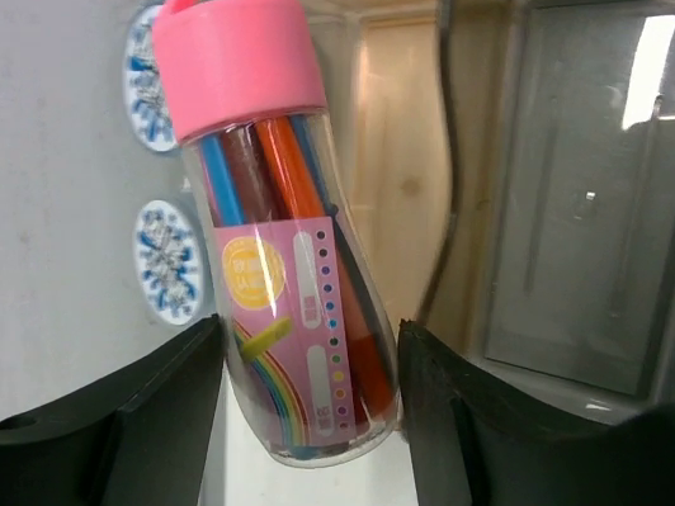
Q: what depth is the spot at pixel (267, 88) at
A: Around 4.6 inches.
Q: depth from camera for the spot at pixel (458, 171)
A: 7.8 inches or so.
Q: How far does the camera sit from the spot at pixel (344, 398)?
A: 4.9 inches or so.
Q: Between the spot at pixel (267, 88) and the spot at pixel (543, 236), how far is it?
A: It comes to 5.0 inches.
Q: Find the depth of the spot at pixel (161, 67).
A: Its depth is about 4.9 inches.
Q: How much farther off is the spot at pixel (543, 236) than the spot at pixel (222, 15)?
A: Approximately 3.1 inches.
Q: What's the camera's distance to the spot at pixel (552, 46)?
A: Looks like 7.2 inches.
